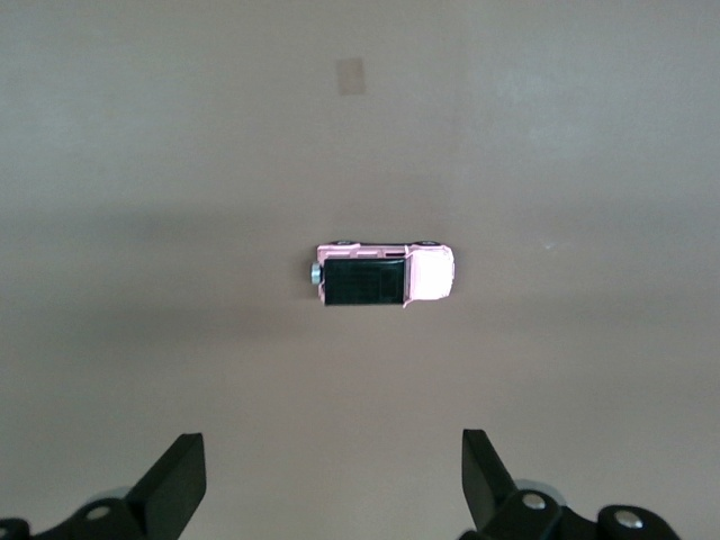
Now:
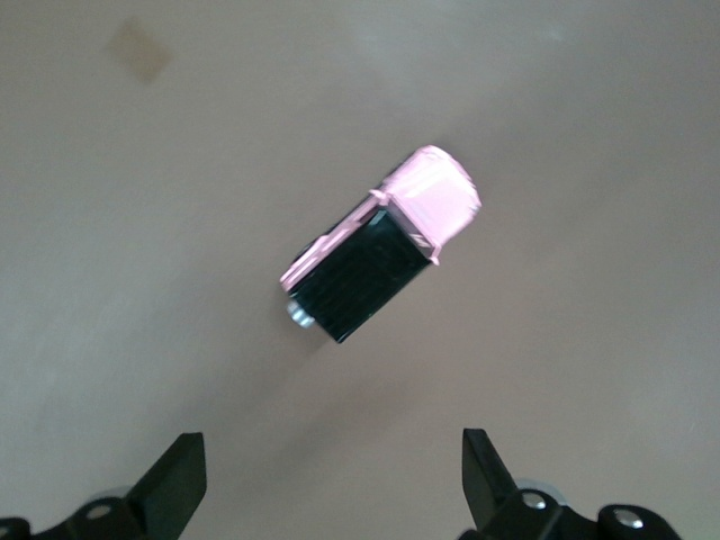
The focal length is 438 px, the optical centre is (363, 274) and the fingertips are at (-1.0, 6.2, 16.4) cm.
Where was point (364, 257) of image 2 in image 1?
[376, 275]
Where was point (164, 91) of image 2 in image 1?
[345, 105]
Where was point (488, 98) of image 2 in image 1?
[494, 248]
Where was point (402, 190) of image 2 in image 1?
[417, 257]
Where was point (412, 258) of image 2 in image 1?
[397, 294]
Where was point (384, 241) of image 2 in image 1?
[391, 275]
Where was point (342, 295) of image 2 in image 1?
[349, 283]
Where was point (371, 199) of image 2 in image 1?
[401, 249]
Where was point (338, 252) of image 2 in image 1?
[365, 262]
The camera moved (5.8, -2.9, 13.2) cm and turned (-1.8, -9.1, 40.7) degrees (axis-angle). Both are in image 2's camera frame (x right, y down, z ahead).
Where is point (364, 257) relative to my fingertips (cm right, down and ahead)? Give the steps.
Match in image 1: (376, 275)
Lens distortion: small
With the camera's turn undone = (376, 275) rotated by (1.8, 9.1, -40.7) degrees = (433, 229)
Parallax in x = 433 - 364 = 69 px
Pixels from centre = 433 - 363 = 70 px
Depth = (focal length * move right - pixels from centre * move ahead) / parallax = (438 * 5.8 - 70 * 13.2) / 69 = (2540.4 - 924) / 69 = 1616.4 / 69 = 23.4 cm
Right of the camera = (x - centre x) * depth / focal length = (364 - 363) * 23.4 / 438 = 0.1 cm
Down from the camera = (y - centre y) * depth / focal length = (257 - 274) * 23.4 / 438 = -0.9 cm
From the fingertips = (right, down, depth) - fingertips = (0.1, -0.9, 23.4) - (-1.0, 6.2, 16.4) = (1.1, -7.1, 7.0) cm
Is that point where the fingertips would close? no
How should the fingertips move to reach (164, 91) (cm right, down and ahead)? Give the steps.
Match in image 1: (345, 105)
Lens distortion: small
With the camera's turn undone = (345, 105) rotated by (1.8, 9.1, -40.7) degrees = (299, 122)
Parallax in x = 299 - 164 = 135 px
Pixels from centre = 299 - 363 = -64 px
Depth = (focal length * move right - pixels from centre * move ahead) / parallax = (438 * 5.8 - (-64) * 13.2) / 135 = (2540.4 - (-844.8)) / 135 = 3385.2 / 135 = 25.1 cm
Right of the camera: about -11.5 cm
Down from the camera: about -10.6 cm
From the fingertips = (right, down, depth) - fingertips = (-11.5, -10.6, 25.1) - (-1.0, 6.2, 16.4) = (-10.5, -16.8, 8.7) cm
Is that point where the fingertips would close? no
